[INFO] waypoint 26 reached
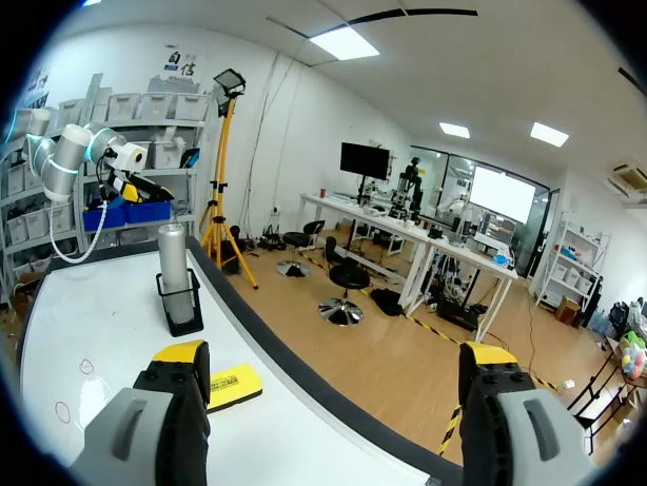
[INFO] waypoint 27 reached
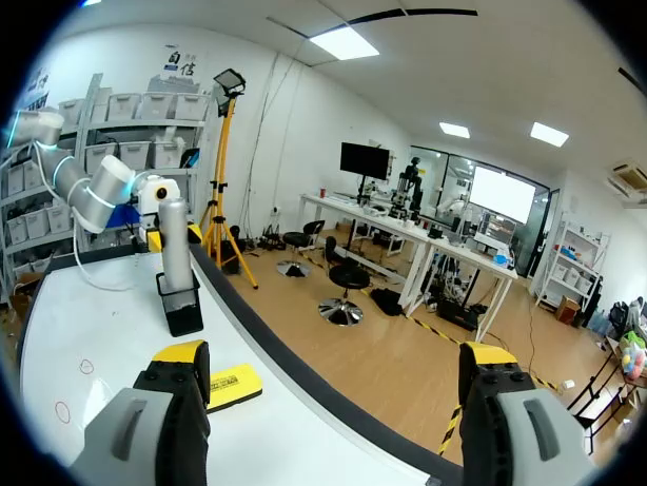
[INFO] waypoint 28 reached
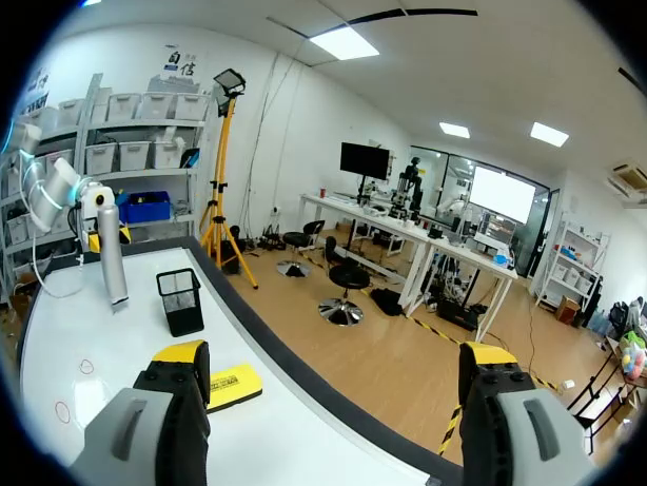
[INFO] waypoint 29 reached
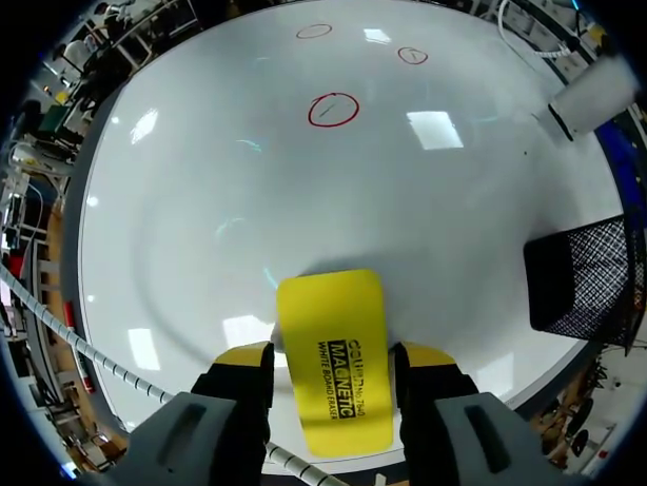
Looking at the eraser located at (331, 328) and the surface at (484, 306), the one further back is the surface at (484, 306).
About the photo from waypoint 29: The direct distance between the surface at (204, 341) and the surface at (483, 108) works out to 0.3 m.
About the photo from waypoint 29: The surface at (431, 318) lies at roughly 0.1 m from the camera.
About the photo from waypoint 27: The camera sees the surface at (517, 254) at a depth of 4.0 m.
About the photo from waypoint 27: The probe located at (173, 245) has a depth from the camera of 0.3 m.
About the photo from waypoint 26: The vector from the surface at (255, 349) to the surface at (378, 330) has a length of 1.5 m.
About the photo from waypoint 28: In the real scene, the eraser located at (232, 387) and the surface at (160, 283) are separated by 0.2 m, point to point.
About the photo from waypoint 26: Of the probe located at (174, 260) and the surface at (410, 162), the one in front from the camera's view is the probe located at (174, 260).
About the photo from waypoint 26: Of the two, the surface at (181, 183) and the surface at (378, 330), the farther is the surface at (181, 183).
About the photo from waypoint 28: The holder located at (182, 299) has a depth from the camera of 0.3 m.
